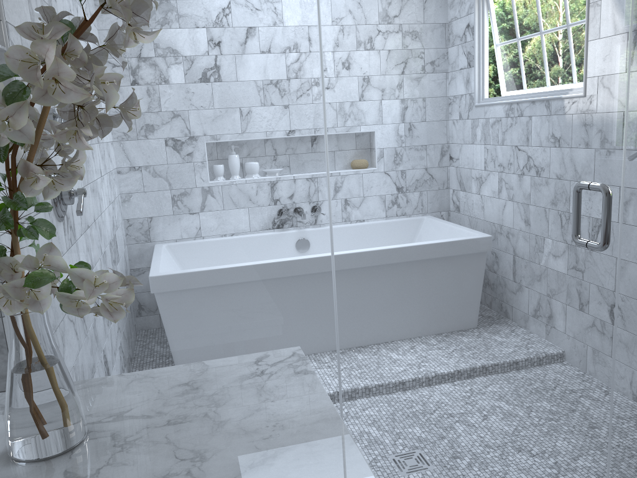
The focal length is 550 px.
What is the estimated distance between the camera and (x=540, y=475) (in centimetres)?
313

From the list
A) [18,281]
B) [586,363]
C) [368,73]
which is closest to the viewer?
[18,281]

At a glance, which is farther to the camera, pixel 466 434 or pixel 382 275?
pixel 382 275

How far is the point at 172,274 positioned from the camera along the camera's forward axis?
4533 millimetres

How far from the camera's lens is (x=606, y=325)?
153 inches

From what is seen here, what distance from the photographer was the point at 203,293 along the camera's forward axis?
4.48m

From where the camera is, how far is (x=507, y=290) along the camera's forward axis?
454 centimetres

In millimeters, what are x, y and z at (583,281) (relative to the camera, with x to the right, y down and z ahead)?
(1946, 309, 4055)

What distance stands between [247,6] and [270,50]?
525 millimetres

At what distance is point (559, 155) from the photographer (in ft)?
14.6

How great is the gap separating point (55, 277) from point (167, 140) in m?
4.92

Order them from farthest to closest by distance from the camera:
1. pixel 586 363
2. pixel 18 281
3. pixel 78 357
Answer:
pixel 586 363 > pixel 78 357 > pixel 18 281

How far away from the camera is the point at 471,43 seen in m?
5.39

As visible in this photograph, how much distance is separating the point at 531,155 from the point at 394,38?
196cm

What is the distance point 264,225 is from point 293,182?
515mm

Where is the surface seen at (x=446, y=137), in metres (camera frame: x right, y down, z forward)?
(1.28, -1.00, 5.48)

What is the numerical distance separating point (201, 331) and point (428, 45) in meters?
3.63

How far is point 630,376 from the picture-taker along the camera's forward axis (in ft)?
12.4

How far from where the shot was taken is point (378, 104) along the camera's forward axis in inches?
217

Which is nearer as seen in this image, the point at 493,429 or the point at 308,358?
the point at 493,429

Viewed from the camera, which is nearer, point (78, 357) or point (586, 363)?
point (78, 357)

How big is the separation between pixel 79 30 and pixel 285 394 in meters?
0.68

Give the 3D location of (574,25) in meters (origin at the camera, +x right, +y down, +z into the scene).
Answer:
(2.21, -1.84, 4.76)
